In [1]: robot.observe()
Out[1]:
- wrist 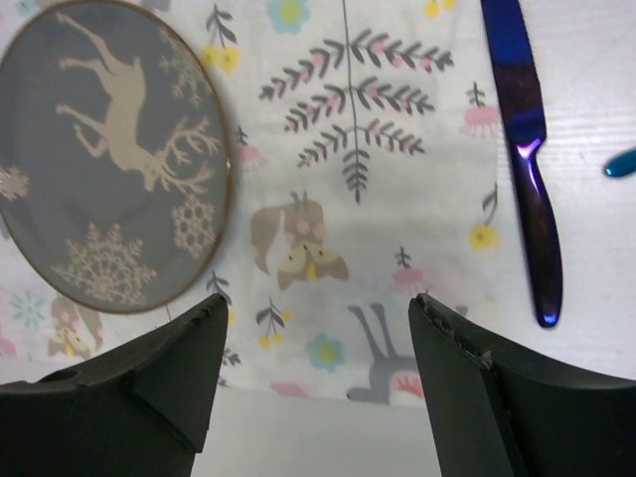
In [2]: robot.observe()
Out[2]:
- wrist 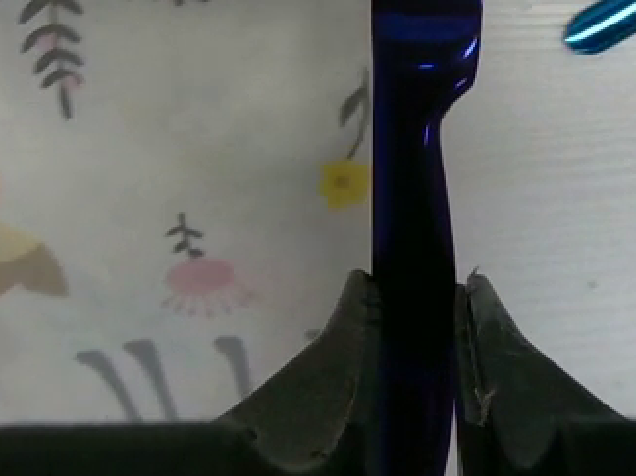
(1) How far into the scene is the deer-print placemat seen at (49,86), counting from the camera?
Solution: 20 cm
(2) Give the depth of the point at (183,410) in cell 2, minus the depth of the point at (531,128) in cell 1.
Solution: 3 cm
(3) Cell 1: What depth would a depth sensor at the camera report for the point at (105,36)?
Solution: 25 cm
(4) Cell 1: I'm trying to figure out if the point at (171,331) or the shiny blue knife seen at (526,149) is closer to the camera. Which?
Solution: the point at (171,331)
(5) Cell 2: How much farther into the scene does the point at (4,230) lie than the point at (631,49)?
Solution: 4 cm
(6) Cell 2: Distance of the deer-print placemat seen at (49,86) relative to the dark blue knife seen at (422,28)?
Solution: 11 cm
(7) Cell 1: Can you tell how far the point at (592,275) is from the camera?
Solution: 20 cm
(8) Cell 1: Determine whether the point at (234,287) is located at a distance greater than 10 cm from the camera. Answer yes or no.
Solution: yes
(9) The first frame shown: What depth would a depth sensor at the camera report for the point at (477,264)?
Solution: 22 cm
